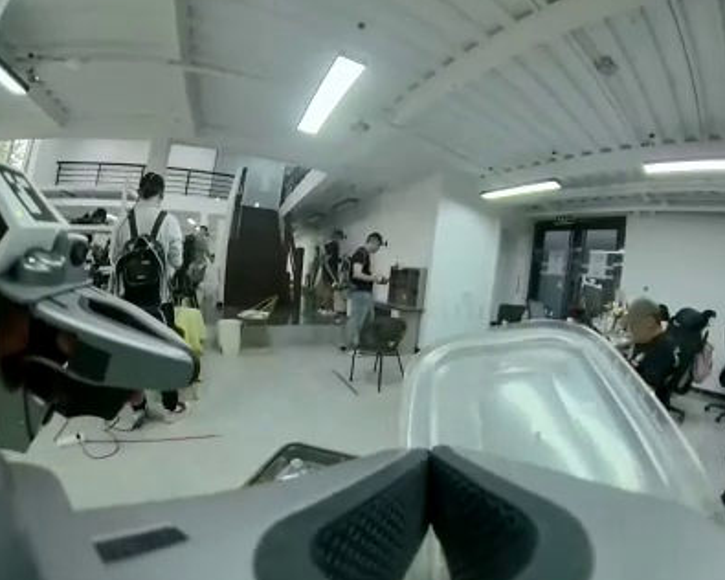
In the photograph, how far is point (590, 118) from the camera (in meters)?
1.849

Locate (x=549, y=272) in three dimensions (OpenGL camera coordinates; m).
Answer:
(3.404, 0.376, -4.343)

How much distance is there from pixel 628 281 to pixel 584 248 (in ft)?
3.215

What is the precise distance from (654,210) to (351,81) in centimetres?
421.6

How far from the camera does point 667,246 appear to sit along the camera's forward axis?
2.517m

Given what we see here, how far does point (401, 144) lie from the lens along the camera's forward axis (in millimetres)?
3334

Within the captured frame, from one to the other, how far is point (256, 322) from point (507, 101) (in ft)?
12.516

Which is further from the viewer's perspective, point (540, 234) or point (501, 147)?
point (540, 234)

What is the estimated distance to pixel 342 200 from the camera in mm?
5989

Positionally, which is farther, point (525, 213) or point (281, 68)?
point (525, 213)

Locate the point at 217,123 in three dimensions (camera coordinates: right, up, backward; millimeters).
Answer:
(-1953, 2127, -3307)

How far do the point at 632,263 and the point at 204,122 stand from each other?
6.444 meters

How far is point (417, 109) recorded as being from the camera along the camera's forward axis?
2295mm

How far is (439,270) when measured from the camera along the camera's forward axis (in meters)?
3.958

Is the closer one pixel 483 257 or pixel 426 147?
pixel 426 147

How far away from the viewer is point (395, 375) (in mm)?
3110

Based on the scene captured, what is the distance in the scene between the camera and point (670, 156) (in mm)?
1572

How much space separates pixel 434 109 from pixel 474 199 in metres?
1.931

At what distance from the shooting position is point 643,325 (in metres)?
1.078

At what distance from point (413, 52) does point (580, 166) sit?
7.763 ft

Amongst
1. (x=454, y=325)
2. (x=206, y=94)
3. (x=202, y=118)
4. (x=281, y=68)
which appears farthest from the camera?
(x=454, y=325)

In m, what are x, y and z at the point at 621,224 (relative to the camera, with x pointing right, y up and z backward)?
(4.111, 1.181, -3.237)

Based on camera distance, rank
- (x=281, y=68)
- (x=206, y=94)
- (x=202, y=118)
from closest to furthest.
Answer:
(x=281, y=68) → (x=206, y=94) → (x=202, y=118)
